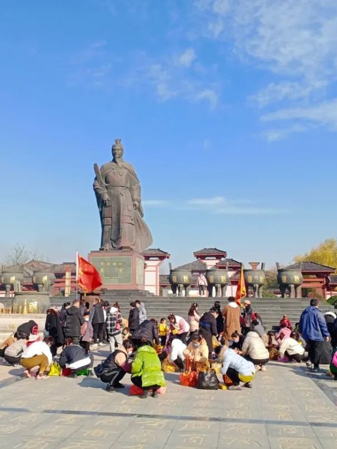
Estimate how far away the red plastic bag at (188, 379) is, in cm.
735.9
